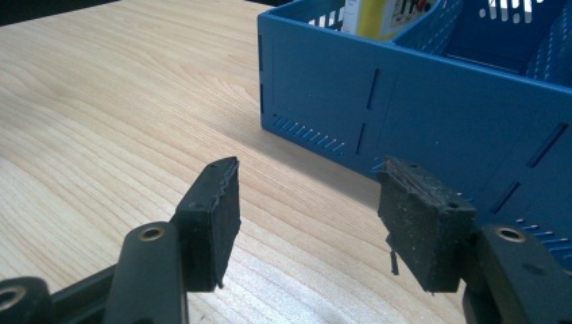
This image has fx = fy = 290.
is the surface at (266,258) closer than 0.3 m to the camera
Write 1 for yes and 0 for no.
1
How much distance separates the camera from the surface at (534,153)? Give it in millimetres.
133
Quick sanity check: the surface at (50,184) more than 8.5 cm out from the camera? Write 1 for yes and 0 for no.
1
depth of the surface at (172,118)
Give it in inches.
10.0
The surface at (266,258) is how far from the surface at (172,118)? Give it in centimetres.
15.8
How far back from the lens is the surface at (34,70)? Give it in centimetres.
31.6
